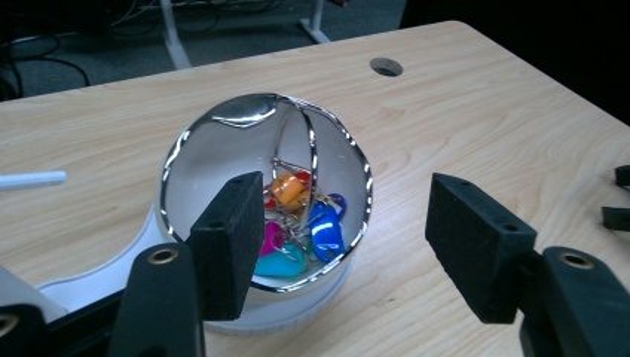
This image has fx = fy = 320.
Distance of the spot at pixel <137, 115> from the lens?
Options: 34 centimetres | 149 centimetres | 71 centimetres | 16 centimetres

34 centimetres

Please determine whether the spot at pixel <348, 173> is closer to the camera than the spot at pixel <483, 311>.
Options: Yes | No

No

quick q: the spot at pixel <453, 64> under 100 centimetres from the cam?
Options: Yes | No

Yes

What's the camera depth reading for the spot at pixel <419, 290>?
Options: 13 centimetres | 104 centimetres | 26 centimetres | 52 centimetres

26 centimetres

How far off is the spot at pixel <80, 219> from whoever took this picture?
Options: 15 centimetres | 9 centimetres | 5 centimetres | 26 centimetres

26 centimetres

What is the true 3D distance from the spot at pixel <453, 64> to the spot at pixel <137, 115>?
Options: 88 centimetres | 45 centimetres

45 centimetres

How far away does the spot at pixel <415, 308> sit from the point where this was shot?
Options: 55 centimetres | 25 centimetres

25 centimetres

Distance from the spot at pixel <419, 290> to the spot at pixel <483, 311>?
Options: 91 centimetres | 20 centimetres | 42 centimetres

20 centimetres

